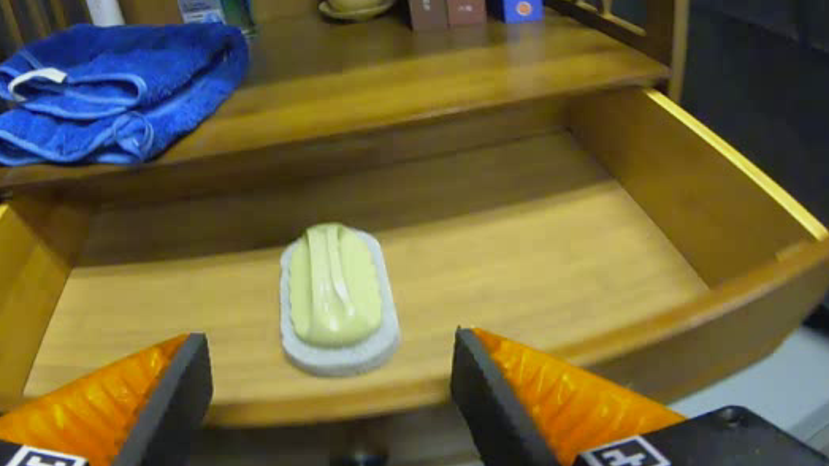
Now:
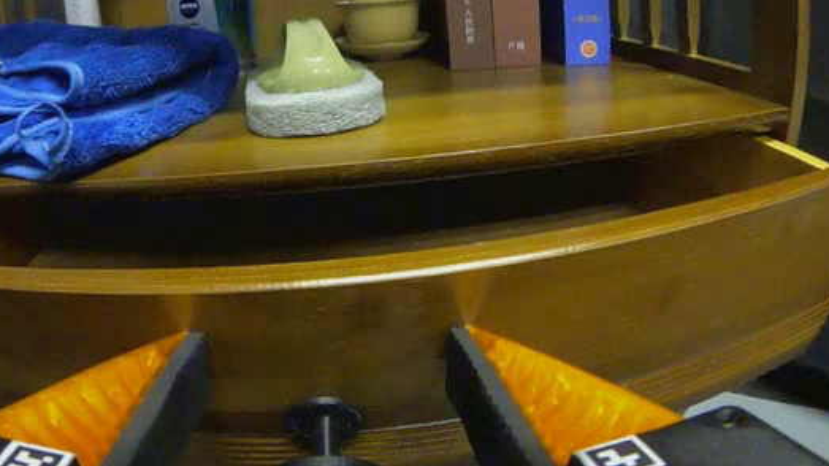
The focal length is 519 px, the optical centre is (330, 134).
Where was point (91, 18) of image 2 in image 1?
[113, 14]
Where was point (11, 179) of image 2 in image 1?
[105, 165]
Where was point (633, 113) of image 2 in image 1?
[556, 72]
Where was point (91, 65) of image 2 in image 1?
[148, 74]
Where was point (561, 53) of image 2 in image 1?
[502, 13]
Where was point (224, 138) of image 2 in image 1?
[249, 113]
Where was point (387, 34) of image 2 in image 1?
[361, 1]
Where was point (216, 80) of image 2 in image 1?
[232, 62]
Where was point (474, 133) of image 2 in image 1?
[424, 99]
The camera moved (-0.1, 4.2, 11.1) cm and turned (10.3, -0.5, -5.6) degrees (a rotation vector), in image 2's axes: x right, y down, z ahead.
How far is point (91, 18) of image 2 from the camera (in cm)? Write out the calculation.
Same point in image 1: (113, 14)
Lens distortion: too large to triangulate
Estimated depth ≈ 44.8 cm
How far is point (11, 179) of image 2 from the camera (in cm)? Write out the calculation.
Same point in image 1: (105, 165)
Lens distortion: too large to triangulate
Estimated depth ≈ 21.8 cm
